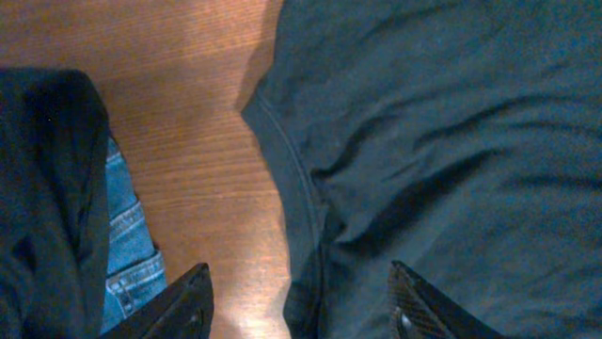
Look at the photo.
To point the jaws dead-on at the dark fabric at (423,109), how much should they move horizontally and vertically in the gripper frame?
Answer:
78 mm to the right and 21 mm up.
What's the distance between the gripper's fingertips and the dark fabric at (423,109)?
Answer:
145 mm.
